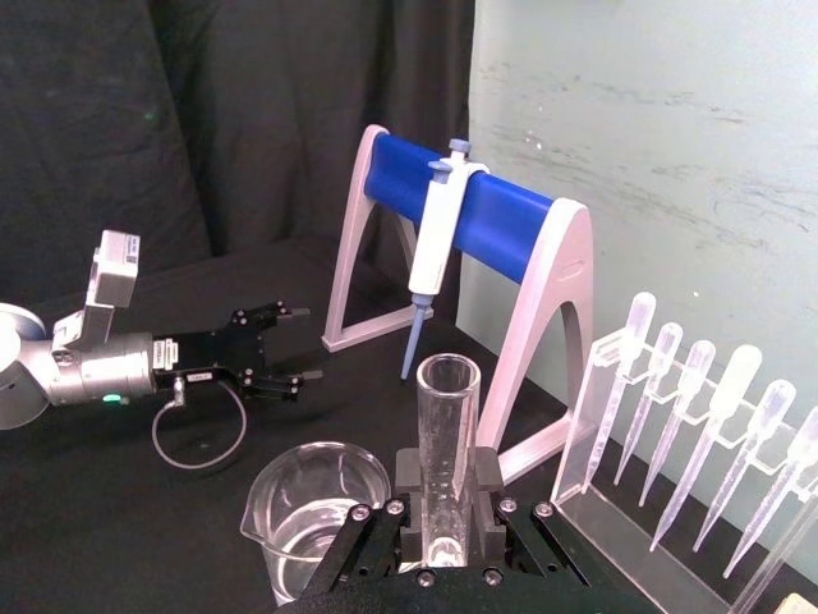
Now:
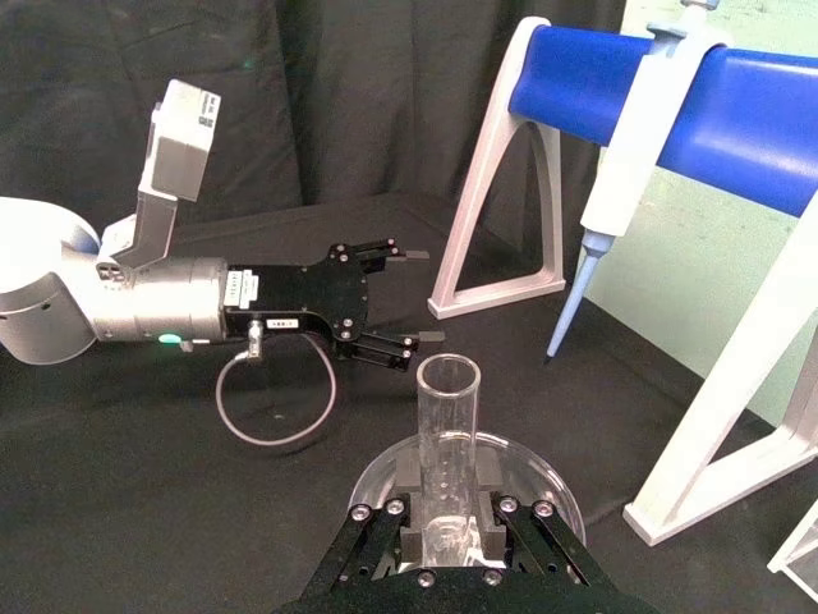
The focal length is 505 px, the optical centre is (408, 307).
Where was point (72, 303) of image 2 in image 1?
[32, 381]
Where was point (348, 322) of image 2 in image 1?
[249, 371]
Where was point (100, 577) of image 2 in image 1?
[74, 582]
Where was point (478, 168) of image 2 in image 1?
[347, 235]
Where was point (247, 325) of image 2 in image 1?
[172, 381]
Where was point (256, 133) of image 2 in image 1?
[164, 200]
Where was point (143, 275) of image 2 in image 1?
[88, 354]
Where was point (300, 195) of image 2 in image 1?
[210, 247]
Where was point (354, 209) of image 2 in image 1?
[259, 256]
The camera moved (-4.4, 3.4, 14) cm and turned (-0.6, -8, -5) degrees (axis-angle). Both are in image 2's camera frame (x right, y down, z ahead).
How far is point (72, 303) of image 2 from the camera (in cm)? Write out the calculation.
Match in image 1: (32, 381)
Lens distortion: small
Corrected for the turn = (32, 381) rotated by (0.6, 8, 5) degrees = (128, 342)
Shift in x = 128 - 72 = 56 px
Pixels from centre = 128 - 408 = -280 px
Depth = (focal length * move right - pixels from centre * move ahead) / shift = (505 * (-4.4) - (-280) * 14) / 56 = (-2222 - (-3920)) / 56 = 1698 / 56 = 30.3 cm
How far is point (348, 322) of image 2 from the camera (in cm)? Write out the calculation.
Match in image 1: (249, 371)
Lens distortion: small
Corrected for the turn = (249, 371) rotated by (0.6, 8, 5) degrees = (319, 353)
Shift in y = 353 - 322 = 31 px
Pixels from centre = 353 - 307 = 46 px
Depth = (focal length * move down - pixels from centre * move ahead) / shift = (505 * 3.4 - 46 * 14) / 31 = (1717 - 644) / 31 = 1073 / 31 = 34.6 cm
